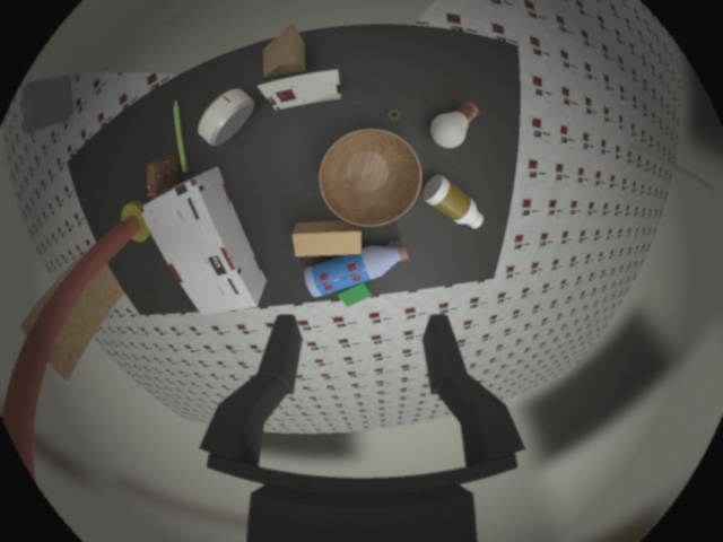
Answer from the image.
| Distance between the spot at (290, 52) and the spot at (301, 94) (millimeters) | 76 |
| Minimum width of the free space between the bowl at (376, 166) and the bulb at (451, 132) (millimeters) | 45 |
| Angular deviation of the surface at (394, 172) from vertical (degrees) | 55 |
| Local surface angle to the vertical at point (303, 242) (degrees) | 90 |
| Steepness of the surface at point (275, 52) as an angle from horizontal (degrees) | 56 |
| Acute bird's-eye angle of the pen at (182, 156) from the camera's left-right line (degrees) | 89 |
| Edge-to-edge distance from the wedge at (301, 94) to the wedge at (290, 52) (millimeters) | 21 |
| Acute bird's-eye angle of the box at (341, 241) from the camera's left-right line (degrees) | 0 |
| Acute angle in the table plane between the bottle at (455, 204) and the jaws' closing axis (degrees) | 31 |
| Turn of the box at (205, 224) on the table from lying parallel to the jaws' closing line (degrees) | 80 |
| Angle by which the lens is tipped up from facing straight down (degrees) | 36 |
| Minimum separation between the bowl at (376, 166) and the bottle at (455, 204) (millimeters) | 29 |
